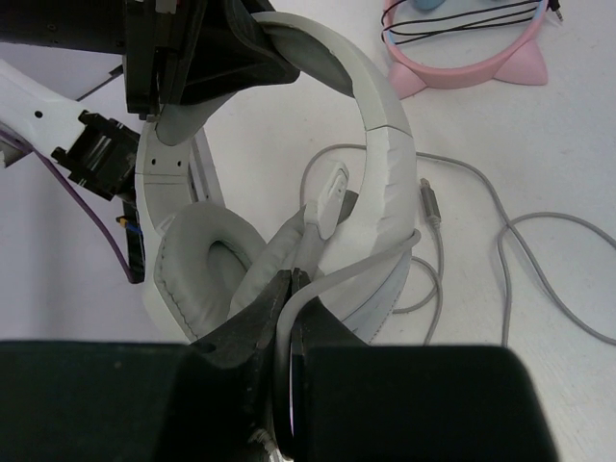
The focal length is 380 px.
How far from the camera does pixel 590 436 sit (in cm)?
28.0

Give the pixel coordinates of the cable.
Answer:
[528, 251]

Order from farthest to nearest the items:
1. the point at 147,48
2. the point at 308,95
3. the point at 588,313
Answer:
the point at 308,95 → the point at 588,313 → the point at 147,48

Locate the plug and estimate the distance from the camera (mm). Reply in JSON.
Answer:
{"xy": [428, 202], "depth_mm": 379}

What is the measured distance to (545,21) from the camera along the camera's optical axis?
41.6cm

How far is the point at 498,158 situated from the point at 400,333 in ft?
0.664

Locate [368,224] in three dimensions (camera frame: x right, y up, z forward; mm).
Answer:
(23, 5, 148)

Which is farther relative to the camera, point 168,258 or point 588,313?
point 588,313

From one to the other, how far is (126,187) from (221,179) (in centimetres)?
11.6

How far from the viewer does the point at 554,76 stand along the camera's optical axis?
38.9 centimetres

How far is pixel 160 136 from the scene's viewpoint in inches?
9.47

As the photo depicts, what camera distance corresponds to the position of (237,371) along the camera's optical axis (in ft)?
0.145

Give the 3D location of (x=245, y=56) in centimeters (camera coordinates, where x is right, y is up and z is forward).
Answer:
(-3.3, 9.7, 20.1)

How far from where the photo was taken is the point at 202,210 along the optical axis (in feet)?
0.802

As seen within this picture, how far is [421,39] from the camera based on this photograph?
1.527 feet

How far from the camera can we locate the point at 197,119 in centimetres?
24.8

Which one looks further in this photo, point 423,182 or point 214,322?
point 423,182

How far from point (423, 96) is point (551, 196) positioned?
0.179 metres

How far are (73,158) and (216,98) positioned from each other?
0.238 meters
